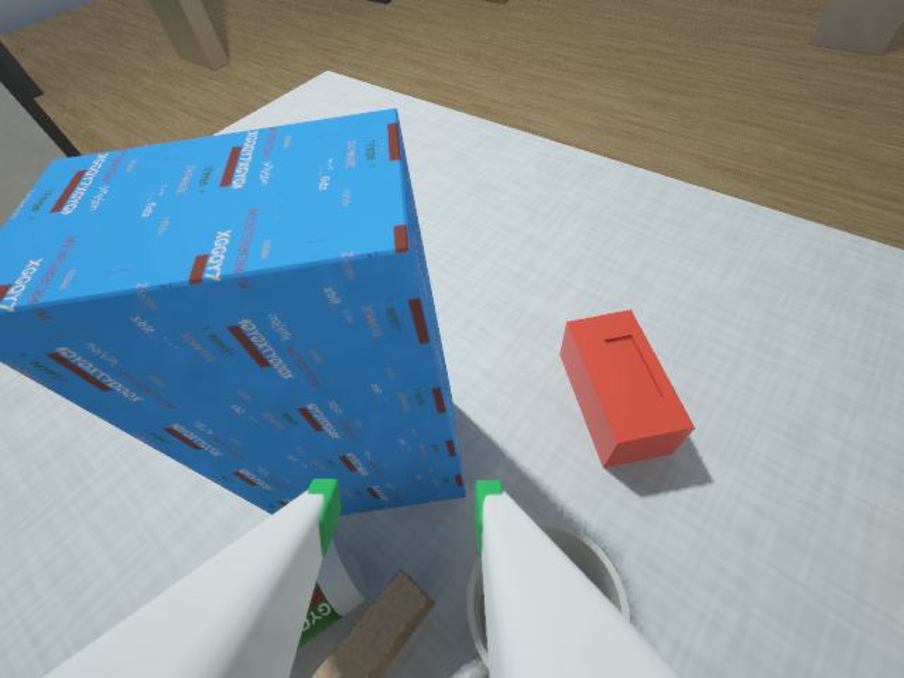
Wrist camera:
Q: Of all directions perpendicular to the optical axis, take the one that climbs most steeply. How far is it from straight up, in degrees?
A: 54°.
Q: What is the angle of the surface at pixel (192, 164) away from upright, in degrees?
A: 90°.
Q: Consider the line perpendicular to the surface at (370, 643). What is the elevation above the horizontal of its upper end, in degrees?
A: 90°.
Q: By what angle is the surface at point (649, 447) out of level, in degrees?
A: 90°.
